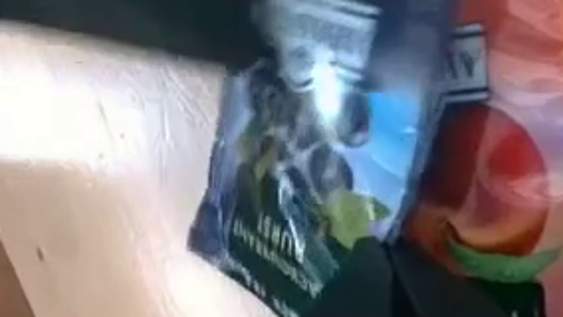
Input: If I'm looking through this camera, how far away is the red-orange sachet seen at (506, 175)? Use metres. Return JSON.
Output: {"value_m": 0.100}
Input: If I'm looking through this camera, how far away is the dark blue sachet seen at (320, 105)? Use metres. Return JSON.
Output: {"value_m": 0.116}
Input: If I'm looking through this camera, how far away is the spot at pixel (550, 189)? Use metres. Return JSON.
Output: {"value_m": 0.096}
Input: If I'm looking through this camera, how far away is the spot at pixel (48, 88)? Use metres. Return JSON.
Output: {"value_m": 0.204}
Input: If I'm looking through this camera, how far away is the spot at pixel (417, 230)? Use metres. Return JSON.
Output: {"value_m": 0.110}
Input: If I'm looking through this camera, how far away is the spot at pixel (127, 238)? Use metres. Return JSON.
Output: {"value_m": 0.178}
